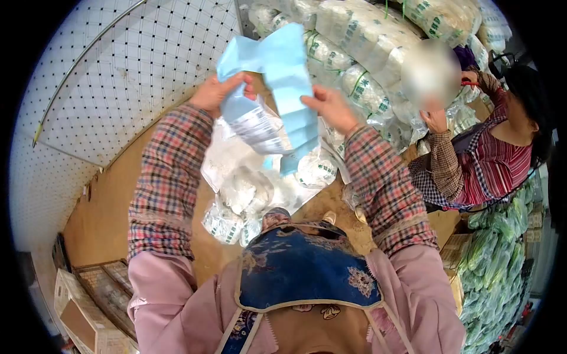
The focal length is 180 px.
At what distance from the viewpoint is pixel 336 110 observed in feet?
0.924

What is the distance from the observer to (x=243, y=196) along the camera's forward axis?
3.584 ft

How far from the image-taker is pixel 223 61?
232 mm

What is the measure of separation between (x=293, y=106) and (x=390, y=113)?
0.449 m

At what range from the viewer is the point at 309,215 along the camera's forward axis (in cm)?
122.4

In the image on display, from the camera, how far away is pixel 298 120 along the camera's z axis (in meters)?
0.355

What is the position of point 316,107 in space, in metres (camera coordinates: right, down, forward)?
(0.055, -0.147, 0.308)

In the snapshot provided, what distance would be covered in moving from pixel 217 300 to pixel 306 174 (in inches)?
41.14

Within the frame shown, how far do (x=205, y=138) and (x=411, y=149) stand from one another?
1.652 m

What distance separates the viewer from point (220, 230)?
1.066 m

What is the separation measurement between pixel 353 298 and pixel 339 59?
77.0 centimetres

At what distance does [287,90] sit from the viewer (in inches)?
11.69

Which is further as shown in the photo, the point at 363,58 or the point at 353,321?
the point at 363,58

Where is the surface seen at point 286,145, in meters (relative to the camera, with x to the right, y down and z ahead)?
(0.001, -0.099, 0.413)

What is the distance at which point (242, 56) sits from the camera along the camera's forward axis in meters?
0.239

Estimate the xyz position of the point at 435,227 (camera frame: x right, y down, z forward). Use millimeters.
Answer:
(1411, 374, 1256)

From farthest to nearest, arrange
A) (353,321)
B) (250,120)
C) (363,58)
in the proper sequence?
(363,58) > (250,120) > (353,321)

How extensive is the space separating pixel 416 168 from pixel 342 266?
2.650 ft

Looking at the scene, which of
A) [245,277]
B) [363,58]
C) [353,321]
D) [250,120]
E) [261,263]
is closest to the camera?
[353,321]

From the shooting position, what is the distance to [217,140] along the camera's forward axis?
1.182 meters

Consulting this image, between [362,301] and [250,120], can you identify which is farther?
[250,120]

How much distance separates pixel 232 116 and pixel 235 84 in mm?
67
